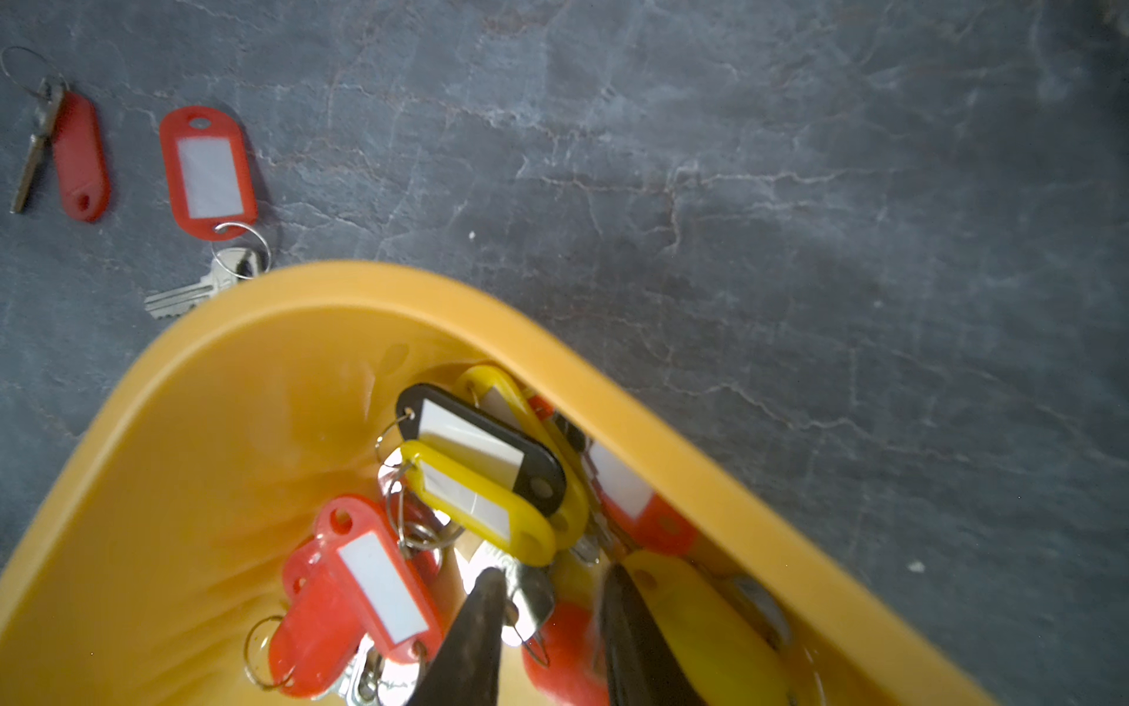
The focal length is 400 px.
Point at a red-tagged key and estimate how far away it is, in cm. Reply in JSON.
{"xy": [84, 138], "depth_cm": 15.2}
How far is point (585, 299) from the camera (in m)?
0.111
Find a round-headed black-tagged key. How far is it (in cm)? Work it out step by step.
Position in the image: (500, 452)
Edge pixels: (397, 400), (564, 490)
Size in pixels = sqrt((564 - 397)^2 + (490 - 400)^2) = 190 px
Physical size ≈ 4.7 cm
Depth = focal length * physical size / size in pixels = 400 * 4.7 / 190 = 9.9 cm
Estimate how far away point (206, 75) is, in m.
0.144
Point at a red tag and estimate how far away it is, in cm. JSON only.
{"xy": [201, 136], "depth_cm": 13.3}
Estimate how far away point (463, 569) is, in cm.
11.1
